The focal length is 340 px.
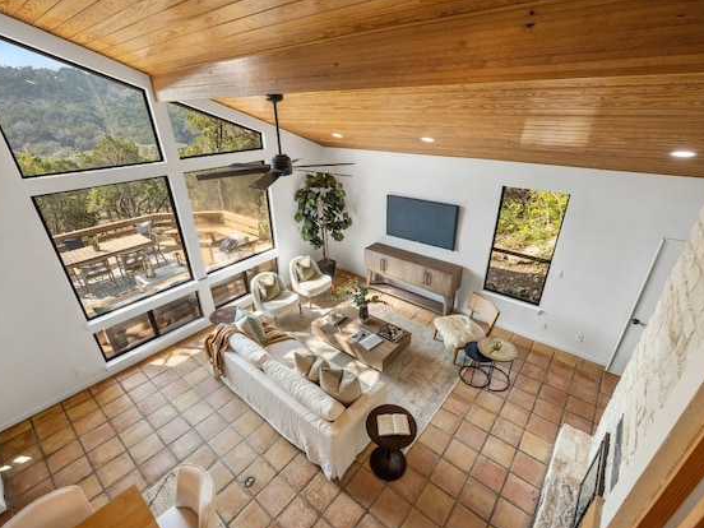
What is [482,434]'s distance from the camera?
12.4 feet

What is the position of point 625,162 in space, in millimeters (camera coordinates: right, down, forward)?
(2932, -1086, 3633)

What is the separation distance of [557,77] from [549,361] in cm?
436

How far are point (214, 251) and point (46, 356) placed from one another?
8.26ft

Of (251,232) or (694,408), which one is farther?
(251,232)

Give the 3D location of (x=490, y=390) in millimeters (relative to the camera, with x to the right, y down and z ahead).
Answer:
(1798, 1649, 4373)

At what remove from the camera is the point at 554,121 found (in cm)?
276

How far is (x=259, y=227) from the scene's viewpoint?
632cm

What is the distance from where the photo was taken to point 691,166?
10.8ft

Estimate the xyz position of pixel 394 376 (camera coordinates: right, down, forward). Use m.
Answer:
(0.58, 1.54, 4.58)

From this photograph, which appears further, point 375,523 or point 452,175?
point 452,175

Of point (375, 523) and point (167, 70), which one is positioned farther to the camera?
point (167, 70)

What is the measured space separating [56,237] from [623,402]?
5.75 metres

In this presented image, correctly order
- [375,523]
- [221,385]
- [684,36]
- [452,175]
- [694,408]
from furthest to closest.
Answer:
[452,175] → [221,385] → [375,523] → [684,36] → [694,408]

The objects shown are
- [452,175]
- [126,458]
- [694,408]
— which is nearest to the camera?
[694,408]

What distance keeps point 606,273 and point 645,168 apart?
138 cm

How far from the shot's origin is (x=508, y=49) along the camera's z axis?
5.25 ft

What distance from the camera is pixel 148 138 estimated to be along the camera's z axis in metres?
4.48

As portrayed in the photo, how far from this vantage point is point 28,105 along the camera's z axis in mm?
3530

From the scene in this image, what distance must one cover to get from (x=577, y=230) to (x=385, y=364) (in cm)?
311

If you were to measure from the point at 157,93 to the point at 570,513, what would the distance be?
5.92m

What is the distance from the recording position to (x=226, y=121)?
5.30 m

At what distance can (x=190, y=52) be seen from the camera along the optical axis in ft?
9.76
